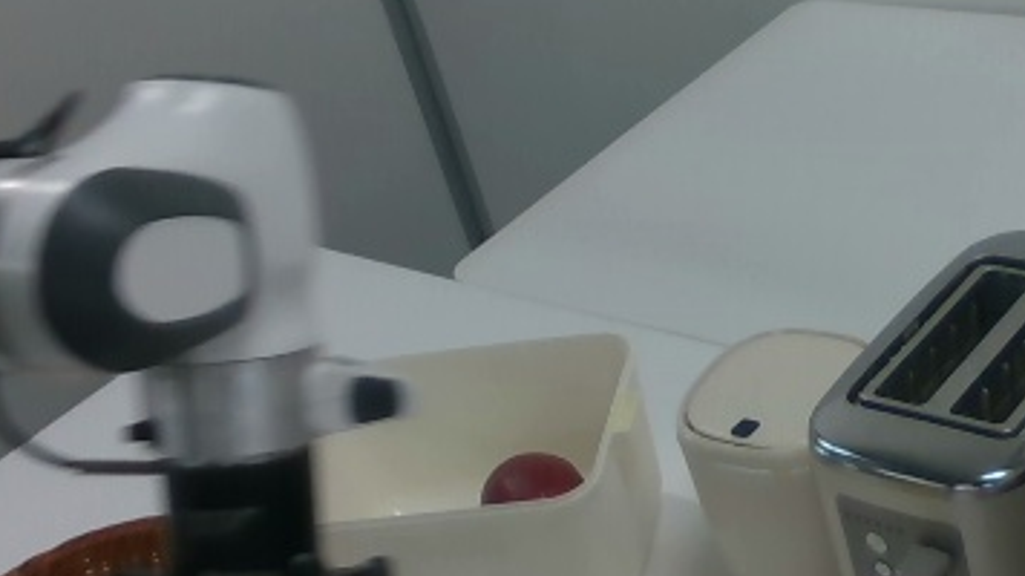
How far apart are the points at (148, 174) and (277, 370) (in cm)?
11.9
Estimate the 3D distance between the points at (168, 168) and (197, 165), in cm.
1.7
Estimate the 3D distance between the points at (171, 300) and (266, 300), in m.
0.078
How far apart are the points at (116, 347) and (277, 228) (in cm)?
11.2
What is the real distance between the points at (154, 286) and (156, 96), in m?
0.104
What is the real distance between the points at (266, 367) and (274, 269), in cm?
4.7
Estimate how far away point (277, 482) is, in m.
0.853
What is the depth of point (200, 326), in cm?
78.6
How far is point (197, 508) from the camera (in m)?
0.844
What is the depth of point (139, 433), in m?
0.840
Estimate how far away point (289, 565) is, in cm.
87.2
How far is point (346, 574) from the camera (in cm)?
87.7
